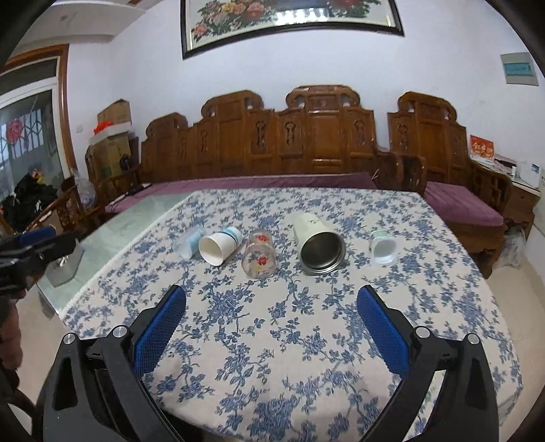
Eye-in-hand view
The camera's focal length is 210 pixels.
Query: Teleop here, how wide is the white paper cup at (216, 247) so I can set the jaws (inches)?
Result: Roughly 2.3 inches
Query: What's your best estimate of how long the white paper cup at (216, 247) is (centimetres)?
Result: Roughly 10.2 centimetres
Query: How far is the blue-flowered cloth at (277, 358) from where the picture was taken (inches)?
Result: Roughly 9.9 inches
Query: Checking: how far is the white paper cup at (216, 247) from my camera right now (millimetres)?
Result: Roughly 431 millimetres
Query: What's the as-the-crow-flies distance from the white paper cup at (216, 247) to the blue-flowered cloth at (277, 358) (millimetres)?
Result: Roughly 259 millimetres
